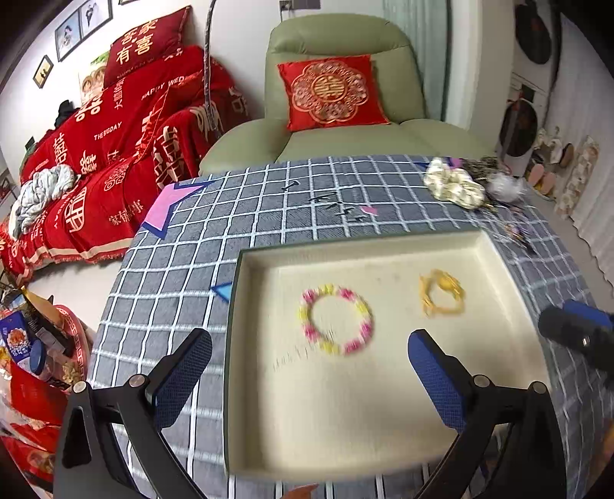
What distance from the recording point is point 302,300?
0.226 m

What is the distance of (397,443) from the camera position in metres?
0.136

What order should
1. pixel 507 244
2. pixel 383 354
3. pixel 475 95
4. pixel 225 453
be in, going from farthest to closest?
1. pixel 475 95
2. pixel 507 244
3. pixel 383 354
4. pixel 225 453

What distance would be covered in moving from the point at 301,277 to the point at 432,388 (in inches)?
7.12

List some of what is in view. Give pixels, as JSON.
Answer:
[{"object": "pink-and-yellow bead bracelet", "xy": [336, 319]}]

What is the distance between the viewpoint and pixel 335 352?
192 mm

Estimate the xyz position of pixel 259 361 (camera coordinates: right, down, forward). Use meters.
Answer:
(-0.044, 0.085, 0.191)

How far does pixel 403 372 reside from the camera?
0.570ft

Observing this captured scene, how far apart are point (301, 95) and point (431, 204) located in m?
0.773

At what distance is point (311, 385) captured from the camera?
175mm

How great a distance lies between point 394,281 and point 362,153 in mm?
531

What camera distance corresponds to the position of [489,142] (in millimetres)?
887

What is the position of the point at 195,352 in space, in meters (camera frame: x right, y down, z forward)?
(-0.049, 0.039, 0.089)

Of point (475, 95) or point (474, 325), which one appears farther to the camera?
point (475, 95)

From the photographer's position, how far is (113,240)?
89.7cm

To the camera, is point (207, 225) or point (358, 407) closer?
point (358, 407)

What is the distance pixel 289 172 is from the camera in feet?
1.290

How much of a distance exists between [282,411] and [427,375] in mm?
129
